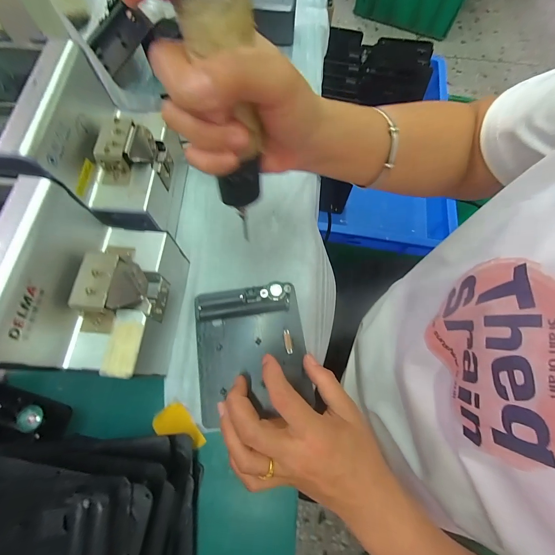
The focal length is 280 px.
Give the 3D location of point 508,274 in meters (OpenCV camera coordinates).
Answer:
(0.158, -0.002, 0.191)

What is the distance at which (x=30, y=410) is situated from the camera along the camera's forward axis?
0.255 meters

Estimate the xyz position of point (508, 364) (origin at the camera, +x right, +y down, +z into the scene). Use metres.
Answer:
(0.148, 0.056, 0.180)

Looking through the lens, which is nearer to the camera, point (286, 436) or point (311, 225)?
point (286, 436)

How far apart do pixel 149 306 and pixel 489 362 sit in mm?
258

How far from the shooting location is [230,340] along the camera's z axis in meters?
0.299

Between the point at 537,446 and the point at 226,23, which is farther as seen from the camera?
the point at 537,446

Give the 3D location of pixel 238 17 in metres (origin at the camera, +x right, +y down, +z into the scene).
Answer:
(-0.019, -0.127, 0.137)

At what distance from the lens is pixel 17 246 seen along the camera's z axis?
7.04 inches

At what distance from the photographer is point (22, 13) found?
27.5cm

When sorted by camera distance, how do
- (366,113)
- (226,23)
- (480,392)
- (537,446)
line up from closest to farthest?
(226,23), (537,446), (480,392), (366,113)

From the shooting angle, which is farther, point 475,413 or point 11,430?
point 11,430

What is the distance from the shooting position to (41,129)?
20.8 centimetres

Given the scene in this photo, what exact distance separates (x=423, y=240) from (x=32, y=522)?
0.573 meters

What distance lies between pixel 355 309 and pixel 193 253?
1.884 feet

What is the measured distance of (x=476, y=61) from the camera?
1522 mm

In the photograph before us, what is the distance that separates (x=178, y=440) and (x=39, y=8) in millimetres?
439

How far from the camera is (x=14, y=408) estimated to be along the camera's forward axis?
0.265 m

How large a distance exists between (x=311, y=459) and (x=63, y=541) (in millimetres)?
158

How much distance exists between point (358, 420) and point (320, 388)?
1.60 inches

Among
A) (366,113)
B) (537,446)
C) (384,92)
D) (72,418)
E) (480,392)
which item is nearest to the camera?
(537,446)

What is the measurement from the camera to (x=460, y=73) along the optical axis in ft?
4.970

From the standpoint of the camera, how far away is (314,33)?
0.466 metres
